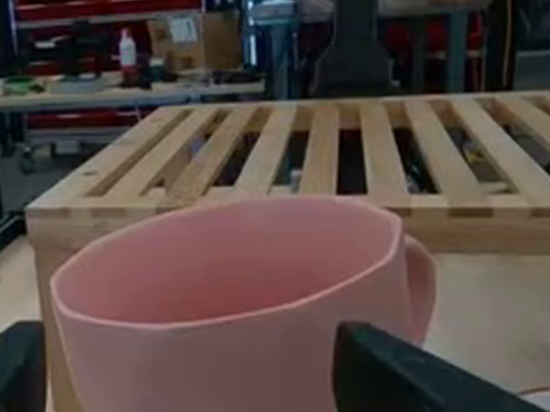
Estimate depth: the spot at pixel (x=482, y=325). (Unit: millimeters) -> 562 mm.
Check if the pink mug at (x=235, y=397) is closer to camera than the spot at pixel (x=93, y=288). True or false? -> True.
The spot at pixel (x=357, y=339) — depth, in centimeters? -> 10.2 cm.
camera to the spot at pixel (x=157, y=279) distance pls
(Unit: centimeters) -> 20.7 cm.
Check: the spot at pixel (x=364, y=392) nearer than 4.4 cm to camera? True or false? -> False.
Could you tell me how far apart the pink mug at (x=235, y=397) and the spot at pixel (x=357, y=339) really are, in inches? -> 2.2 in.
